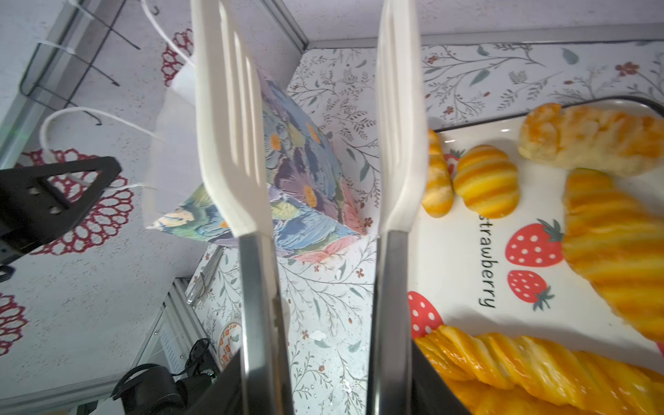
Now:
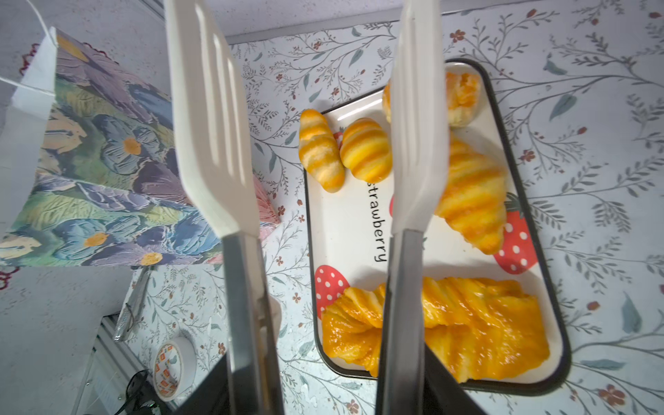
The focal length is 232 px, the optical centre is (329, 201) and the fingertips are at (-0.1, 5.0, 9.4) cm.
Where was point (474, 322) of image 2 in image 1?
out of view
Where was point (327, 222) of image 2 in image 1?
[422, 246]
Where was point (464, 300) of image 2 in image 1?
[618, 389]
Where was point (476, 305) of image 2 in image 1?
[635, 401]
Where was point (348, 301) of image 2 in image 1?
[447, 341]
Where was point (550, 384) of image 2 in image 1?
out of view
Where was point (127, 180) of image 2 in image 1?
[270, 174]
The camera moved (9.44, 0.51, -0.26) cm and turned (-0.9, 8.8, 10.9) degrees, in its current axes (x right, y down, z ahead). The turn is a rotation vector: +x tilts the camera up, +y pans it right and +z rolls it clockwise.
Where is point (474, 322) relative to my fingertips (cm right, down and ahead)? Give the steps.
Same point in image 1: out of view, so can't triangulate
Estimated depth ≈ 22.7 cm
Right of the camera ≈ 14.2 cm
Down from the camera ≈ 11.1 cm
Offset = (right, down, depth) − fingertips = (14.2, 11.1, 22.7) − (-0.1, 5.0, 9.4) = (14.3, 6.1, 13.3) cm
Between the fingers? no
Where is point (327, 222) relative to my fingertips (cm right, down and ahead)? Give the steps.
Same point in image 1: (422, 246)
Lens distortion: small
Corrected for the turn = (422, 246) rotated by (0.9, -8.8, -10.9) degrees = (389, 226)
Parallax in x = 389 − 327 = 62 px
Pixels from centre = 389 − 329 = 60 px
Depth = (focal length × move right − pixels from centre × move ahead) / parallax = (232 × 9.44 − 60 × (-0.26)) / 62 = (2190.08 − (-15.6)) / 62 = 2205.68 / 62 = 35.6 cm
Right of the camera ≈ -0.3 cm
Down from the camera ≈ 2.9 cm
Offset = (right, down, depth) − fingertips = (-0.3, 2.9, 35.6) − (-0.1, 5.0, 9.4) = (-0.2, -2.1, 26.2) cm
Between the fingers? no
